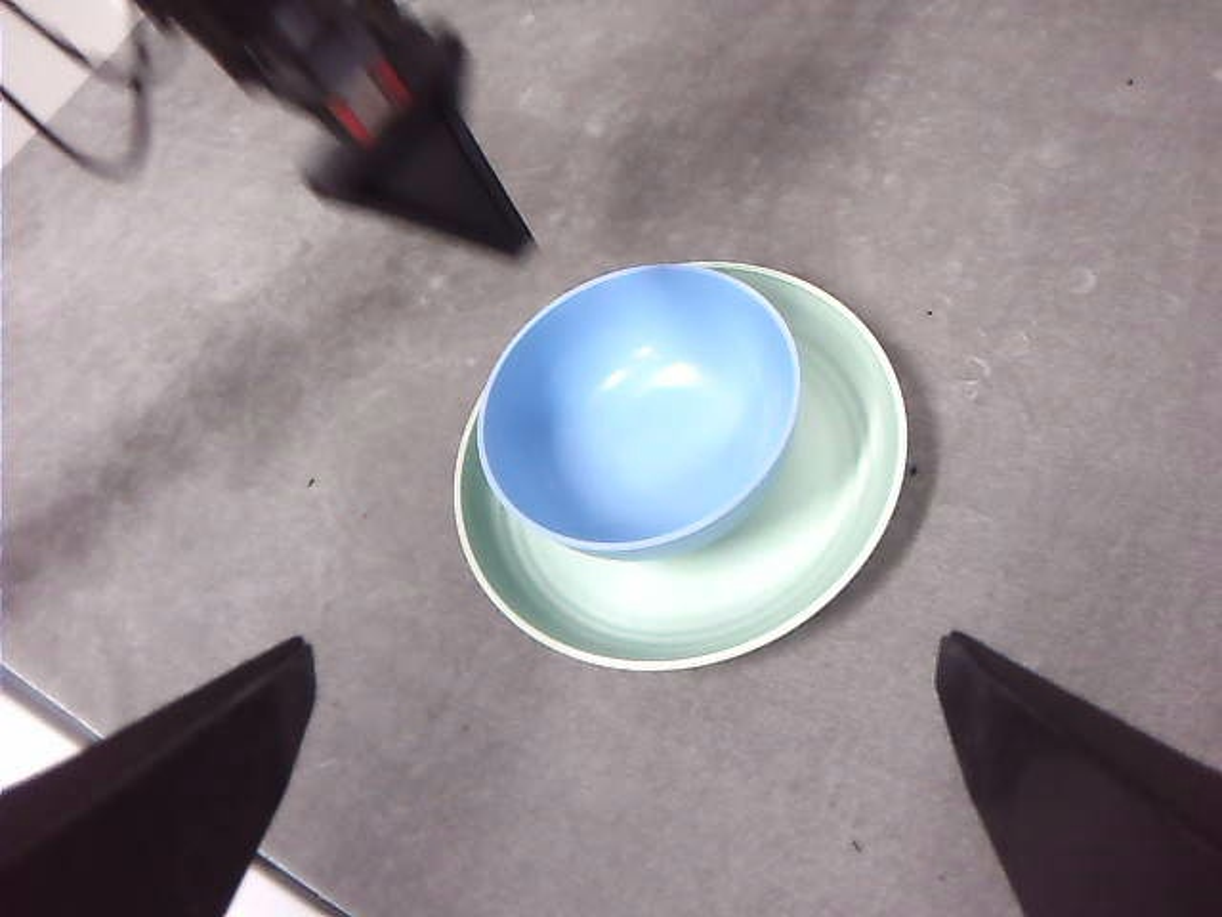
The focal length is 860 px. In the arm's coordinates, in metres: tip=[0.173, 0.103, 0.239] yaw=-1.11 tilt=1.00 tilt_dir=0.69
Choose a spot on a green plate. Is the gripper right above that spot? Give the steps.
Green plate: pixel (701, 606)
Spot straight below the gripper: (835, 880)
Gap right in the image ~ -0.041 m
Gap up in the image ~ 0.102 m
Image right, in the arm's axes = (cos(yaw), sin(yaw)) = (cos(-1.11), sin(-1.11)) = (0.445, -0.896)
Image up, in the arm's axes = (-sin(yaw), cos(yaw)) = (0.896, 0.445)
Move = gap right * image right + gap up * image up = -0.041 * (0.445, -0.896) + 0.102 * (0.896, 0.445) = (0.073, 0.082) m
Target = tip + move = (0.173, 0.103) + (0.073, 0.082) = (0.246, 0.185) m
Distance to move = sqrt(0.073**2 + 0.082**2) = 0.110 m
Lined up (within 0.02 m)? 0.110 >= 0.02, so no
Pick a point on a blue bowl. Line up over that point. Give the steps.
Blue bowl: pixel (638, 415)
Spot straight below the gripper: (835, 880)
Gap right in the image ~ -0.065 m
Gap up in the image ~ 0.201 m
Image right, in the arm's axes = (cos(yaw), sin(yaw)) = (cos(-1.11), sin(-1.11)) = (0.445, -0.896)
Image up, in the arm's axes = (-sin(yaw), cos(yaw)) = (0.896, 0.445)
Move = gap right * image right + gap up * image up = -0.065 * (0.445, -0.896) + 0.201 * (0.896, 0.445) = (0.151, 0.148) m
Target = tip + move = (0.173, 0.103) + (0.151, 0.148) = (0.324, 0.251) m
Distance to move = sqrt(0.151**2 + 0.148**2) = 0.211 m
Lined up already (within 0.02 m)? 0.211 >= 0.02, so no
